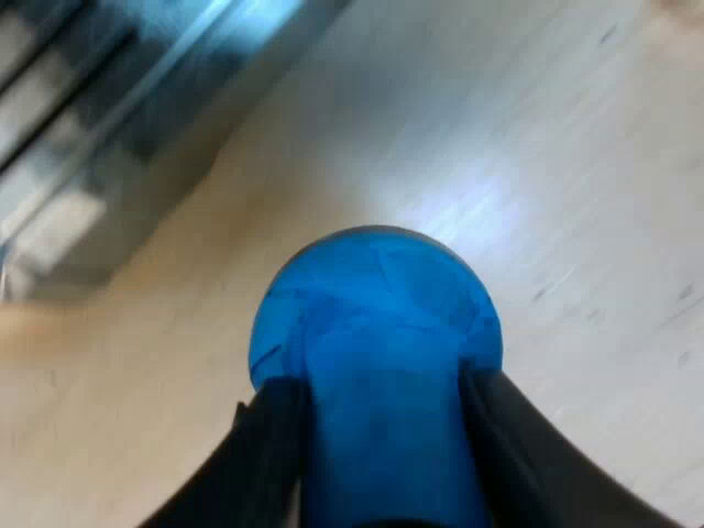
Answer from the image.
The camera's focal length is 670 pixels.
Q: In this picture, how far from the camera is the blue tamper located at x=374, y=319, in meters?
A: 0.112
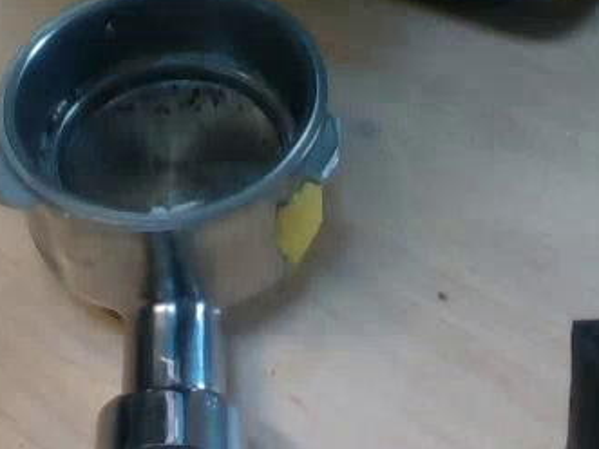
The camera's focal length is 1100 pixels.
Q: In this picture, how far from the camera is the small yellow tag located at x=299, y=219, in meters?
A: 0.198
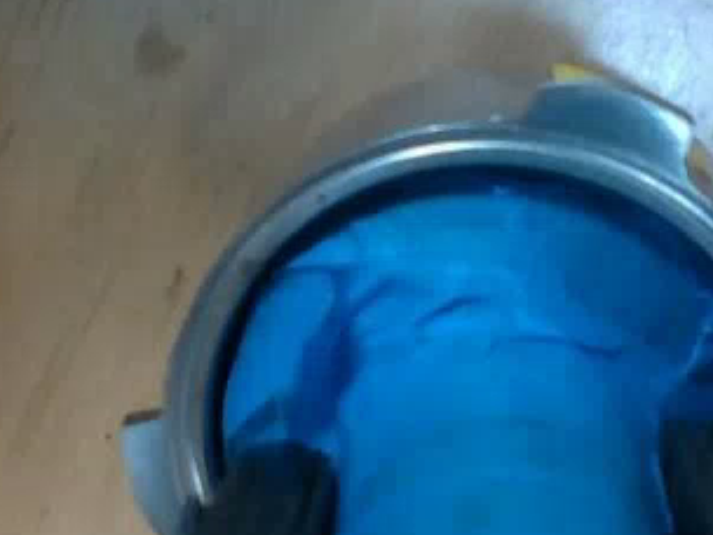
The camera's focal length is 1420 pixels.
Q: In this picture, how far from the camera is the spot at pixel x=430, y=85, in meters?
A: 0.147
